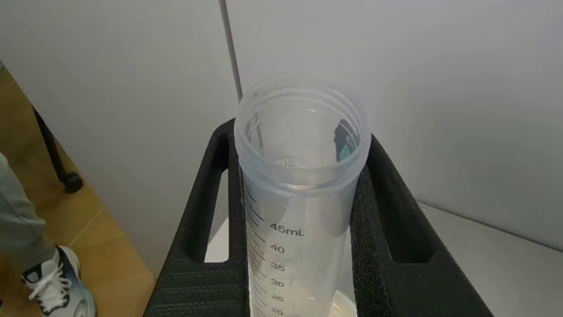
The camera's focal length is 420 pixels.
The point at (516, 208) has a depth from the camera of 0.30 m.
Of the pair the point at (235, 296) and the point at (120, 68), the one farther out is the point at (120, 68).
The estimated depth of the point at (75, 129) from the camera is 0.65 m.
